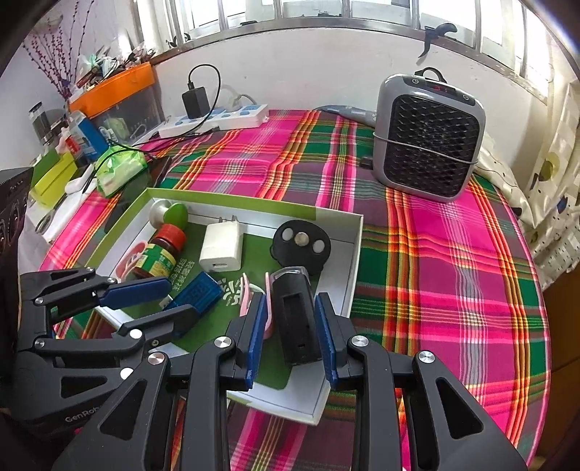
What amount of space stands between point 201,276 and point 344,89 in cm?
44.5

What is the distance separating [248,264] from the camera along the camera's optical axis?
0.185m

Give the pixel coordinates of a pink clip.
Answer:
(268,308)

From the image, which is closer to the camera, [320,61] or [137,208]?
[137,208]

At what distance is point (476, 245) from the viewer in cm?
17.6

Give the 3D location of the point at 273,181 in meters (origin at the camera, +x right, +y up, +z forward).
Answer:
(-0.018, 0.073, 0.258)

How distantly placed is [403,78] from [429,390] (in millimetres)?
228

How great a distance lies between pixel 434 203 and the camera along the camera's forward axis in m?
0.219

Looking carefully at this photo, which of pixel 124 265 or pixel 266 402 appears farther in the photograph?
pixel 124 265

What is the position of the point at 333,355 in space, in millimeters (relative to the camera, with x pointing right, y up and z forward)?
(16, -40, 72)

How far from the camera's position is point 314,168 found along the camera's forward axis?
0.847ft

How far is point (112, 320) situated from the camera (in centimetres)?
14.8

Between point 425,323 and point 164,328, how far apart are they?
0.590 ft

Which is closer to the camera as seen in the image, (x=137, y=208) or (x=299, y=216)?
(x=299, y=216)

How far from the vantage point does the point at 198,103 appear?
0.370 m

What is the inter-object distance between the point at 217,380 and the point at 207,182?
0.258 metres

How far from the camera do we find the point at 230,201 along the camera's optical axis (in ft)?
0.646

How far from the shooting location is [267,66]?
0.377 m

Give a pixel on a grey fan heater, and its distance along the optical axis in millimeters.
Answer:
(429, 133), 162 millimeters
